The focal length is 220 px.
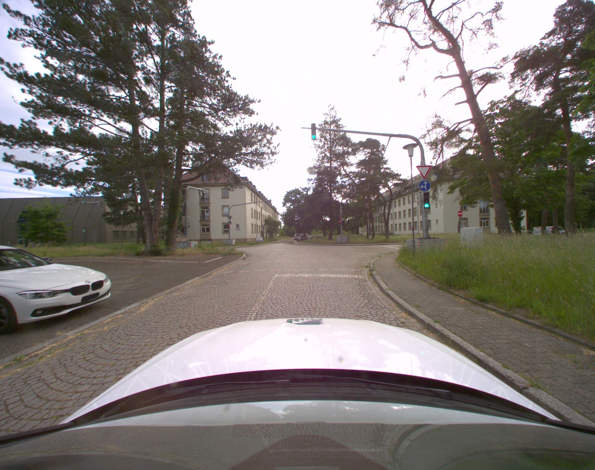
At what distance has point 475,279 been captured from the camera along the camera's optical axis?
507 centimetres

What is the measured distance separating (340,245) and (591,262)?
83.0 ft

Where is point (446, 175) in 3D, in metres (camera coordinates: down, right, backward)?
(-3.81, 9.58, -14.70)

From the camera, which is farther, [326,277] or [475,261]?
[326,277]

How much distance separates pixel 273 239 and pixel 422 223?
3715cm

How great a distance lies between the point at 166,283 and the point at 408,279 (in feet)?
26.1

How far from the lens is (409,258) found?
9519 millimetres

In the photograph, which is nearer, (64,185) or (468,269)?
(468,269)

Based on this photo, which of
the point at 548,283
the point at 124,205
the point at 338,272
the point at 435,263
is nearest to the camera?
the point at 548,283

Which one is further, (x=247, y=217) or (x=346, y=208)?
(x=247, y=217)

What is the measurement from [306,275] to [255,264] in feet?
15.0

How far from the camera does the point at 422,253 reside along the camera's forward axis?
8.76 m

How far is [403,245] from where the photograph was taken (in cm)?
1215

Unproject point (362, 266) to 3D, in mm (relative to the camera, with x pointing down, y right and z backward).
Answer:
(1553, 2922, -10767)

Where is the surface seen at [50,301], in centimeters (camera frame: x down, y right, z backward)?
(118, -444, -393)

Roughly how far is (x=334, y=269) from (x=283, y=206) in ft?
155

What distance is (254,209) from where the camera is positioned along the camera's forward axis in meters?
52.6

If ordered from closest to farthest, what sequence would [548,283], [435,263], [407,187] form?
1. [548,283]
2. [435,263]
3. [407,187]

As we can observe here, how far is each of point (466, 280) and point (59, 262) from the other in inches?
373

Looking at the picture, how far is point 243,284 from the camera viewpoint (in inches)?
275

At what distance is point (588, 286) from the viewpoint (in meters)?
3.13

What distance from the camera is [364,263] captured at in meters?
11.8

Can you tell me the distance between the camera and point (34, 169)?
11.0m
